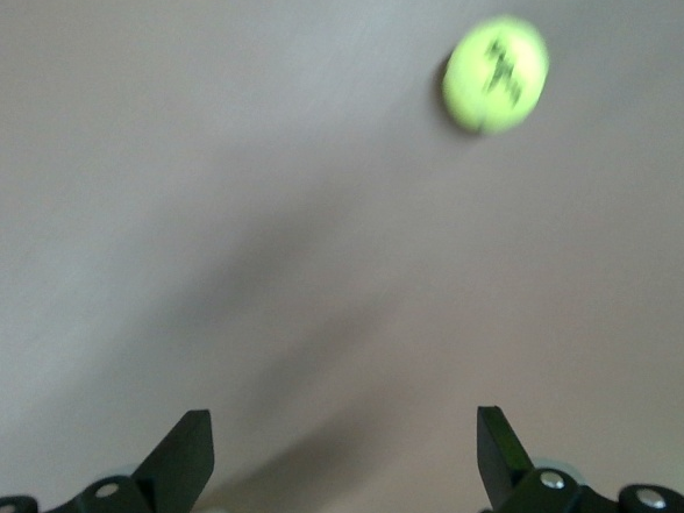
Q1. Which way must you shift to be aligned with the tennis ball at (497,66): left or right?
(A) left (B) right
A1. B

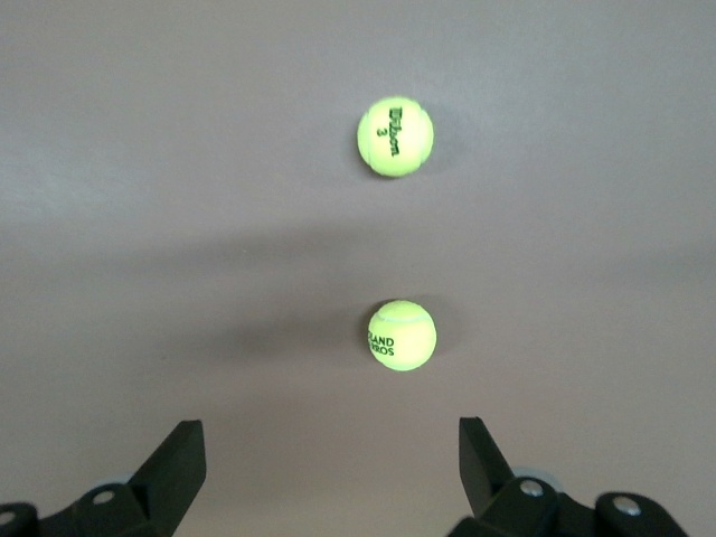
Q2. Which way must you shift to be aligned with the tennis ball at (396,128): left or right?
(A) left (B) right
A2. B

